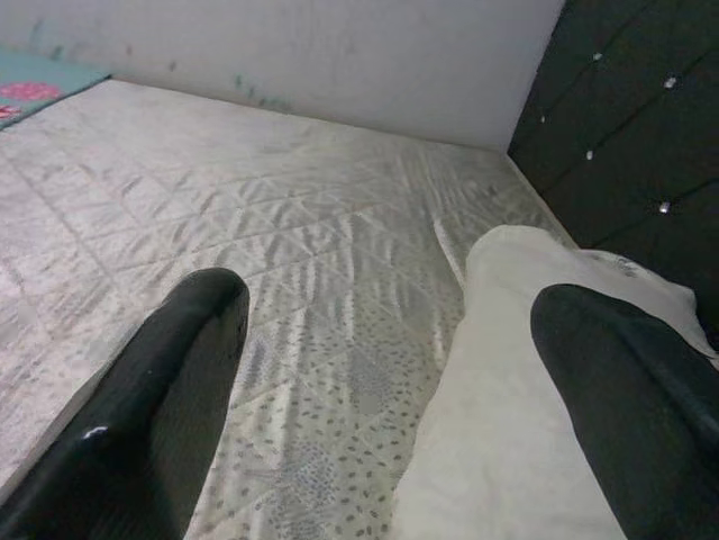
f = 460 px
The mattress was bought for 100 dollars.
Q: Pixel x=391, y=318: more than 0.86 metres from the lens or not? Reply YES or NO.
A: NO
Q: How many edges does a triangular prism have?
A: Nine edges
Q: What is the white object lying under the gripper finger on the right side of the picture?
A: A pillow
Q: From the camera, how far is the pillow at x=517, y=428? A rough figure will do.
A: 0.39 metres
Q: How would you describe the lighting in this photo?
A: Dim indoor lighting
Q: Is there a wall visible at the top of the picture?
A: Yes, there is a wall at the top.
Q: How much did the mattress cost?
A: 100 dollars
